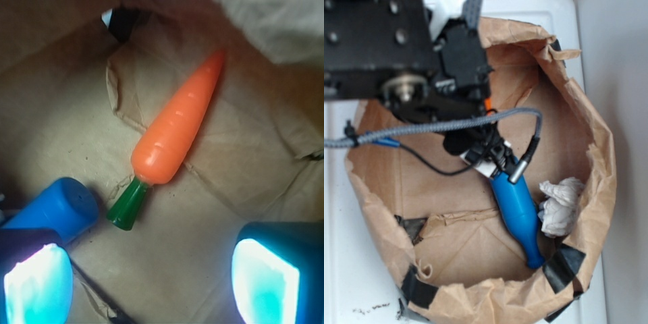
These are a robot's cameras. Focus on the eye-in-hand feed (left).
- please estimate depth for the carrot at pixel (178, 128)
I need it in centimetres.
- Somewhere near 13.2 centimetres.
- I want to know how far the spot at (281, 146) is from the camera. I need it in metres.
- Somewhere near 0.153 metres.
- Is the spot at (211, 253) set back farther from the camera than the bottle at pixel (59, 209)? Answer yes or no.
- Yes.
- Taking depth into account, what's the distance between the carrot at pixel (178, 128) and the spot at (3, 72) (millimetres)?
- Roughly 106 millimetres in a straight line.
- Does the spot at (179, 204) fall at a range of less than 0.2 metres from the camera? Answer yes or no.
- Yes.
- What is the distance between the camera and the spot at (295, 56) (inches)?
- Somewhere near 2.7 inches.
